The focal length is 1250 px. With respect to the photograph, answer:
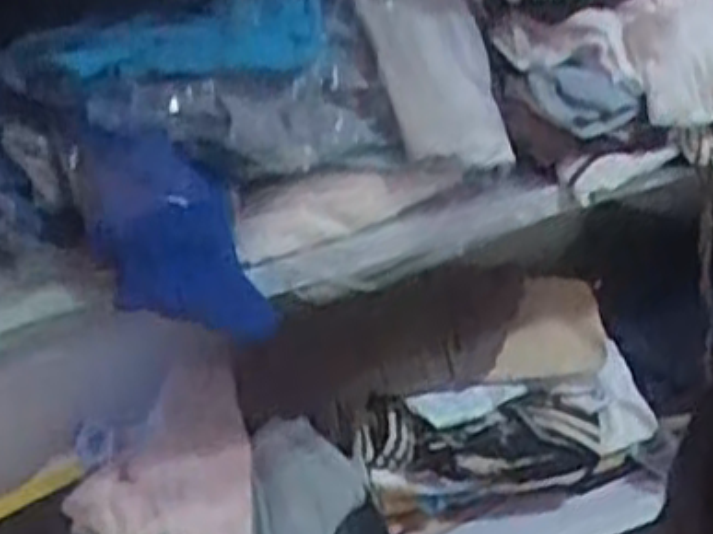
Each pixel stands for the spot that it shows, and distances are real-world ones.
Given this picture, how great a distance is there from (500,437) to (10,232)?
2.225 feet

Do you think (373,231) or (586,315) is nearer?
(373,231)

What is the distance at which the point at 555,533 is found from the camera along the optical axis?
149.4 cm

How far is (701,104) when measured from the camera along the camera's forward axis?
4.267 feet

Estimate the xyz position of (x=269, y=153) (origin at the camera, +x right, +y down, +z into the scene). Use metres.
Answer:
(-0.078, -0.102, 1.130)

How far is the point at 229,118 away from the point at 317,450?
0.506m

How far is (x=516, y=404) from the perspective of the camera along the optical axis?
147.8 centimetres

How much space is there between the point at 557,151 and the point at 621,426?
0.432 m

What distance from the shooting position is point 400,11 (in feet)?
4.343

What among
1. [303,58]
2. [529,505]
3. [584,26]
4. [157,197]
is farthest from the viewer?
[529,505]

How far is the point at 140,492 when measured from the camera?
133.0cm

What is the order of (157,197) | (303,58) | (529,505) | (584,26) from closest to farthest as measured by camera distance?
1. (157,197)
2. (303,58)
3. (584,26)
4. (529,505)

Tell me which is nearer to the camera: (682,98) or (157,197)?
(157,197)

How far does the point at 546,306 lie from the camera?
153.8 centimetres

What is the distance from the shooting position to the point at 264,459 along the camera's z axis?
1.431 meters

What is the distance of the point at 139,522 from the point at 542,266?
2.003ft

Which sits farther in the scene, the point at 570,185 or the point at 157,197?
the point at 570,185

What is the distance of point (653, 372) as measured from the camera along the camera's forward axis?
1.598 metres

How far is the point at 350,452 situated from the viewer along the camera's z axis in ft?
4.773

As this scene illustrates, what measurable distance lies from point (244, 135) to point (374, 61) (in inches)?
8.16

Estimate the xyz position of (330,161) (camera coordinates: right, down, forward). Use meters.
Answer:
(-0.024, -0.100, 1.185)

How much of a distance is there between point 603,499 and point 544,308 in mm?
246

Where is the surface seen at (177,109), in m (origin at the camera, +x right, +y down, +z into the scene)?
(-0.148, -0.130, 1.043)
